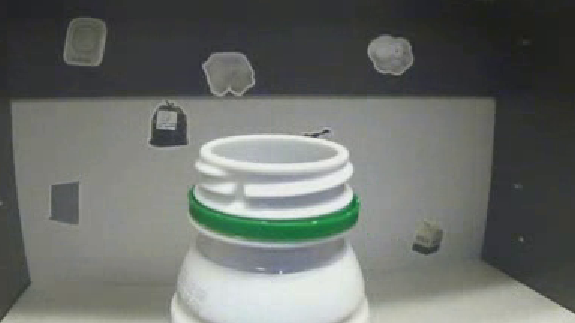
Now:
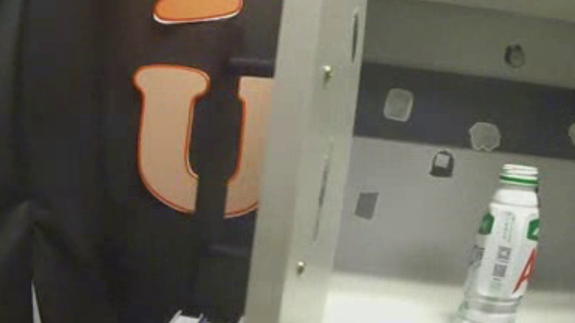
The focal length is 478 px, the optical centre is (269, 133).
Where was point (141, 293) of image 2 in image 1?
out of view
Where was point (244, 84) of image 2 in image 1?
out of view
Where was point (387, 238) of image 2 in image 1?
[103, 249]
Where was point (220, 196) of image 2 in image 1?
out of view
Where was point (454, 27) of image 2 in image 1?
out of view
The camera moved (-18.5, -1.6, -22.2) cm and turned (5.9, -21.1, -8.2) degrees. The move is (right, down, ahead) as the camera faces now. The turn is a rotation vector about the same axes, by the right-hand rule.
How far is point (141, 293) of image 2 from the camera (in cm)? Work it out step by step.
Match in image 1: out of view, so can't triangulate
Estimated depth ~ 97.2 cm
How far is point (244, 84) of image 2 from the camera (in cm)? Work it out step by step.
Match in image 1: out of view, so can't triangulate
Estimated depth ~ 90.5 cm
